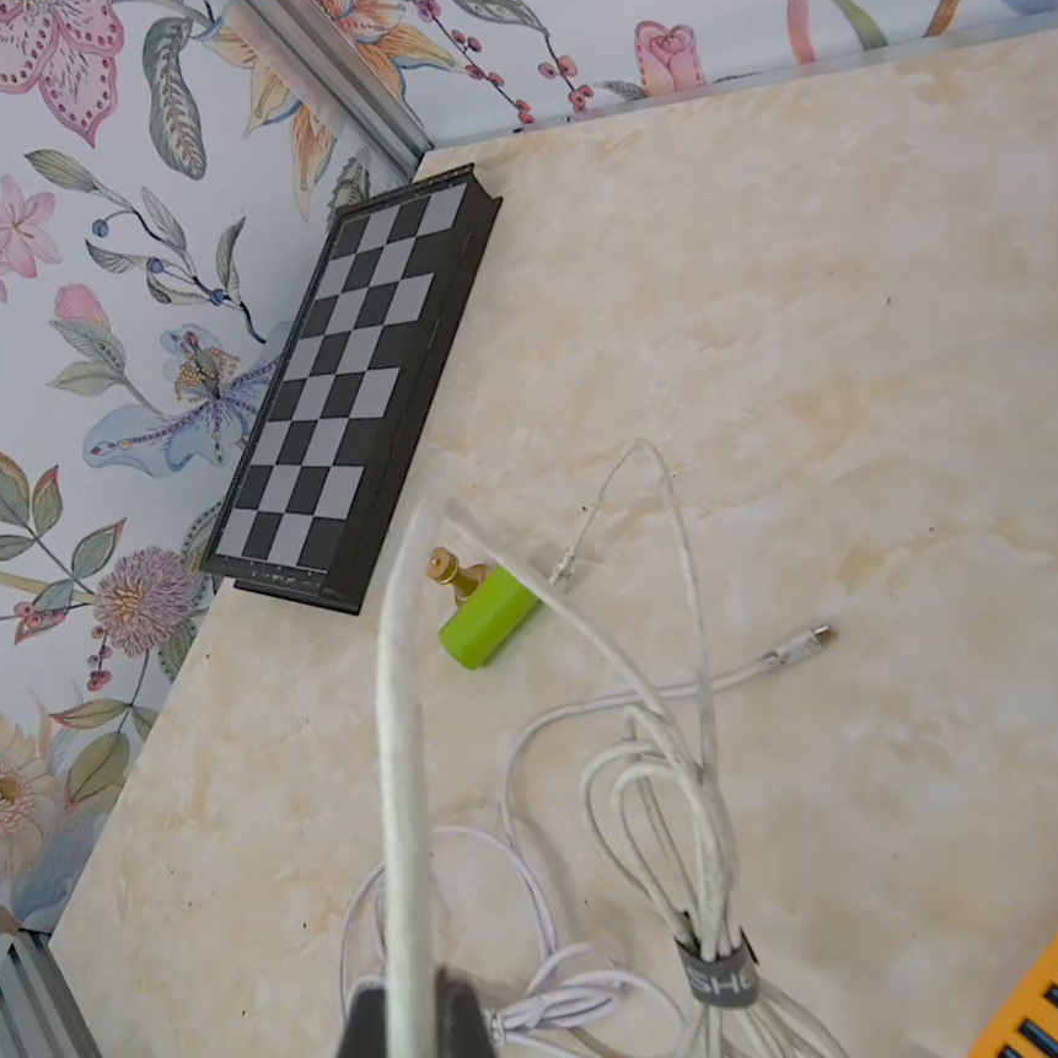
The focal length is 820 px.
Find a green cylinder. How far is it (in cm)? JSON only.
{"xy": [498, 602], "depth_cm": 44.9}
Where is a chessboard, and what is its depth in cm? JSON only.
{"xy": [327, 460], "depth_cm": 58.6}
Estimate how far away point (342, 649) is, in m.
0.56
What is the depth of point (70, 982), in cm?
62.9
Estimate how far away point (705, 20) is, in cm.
50.4
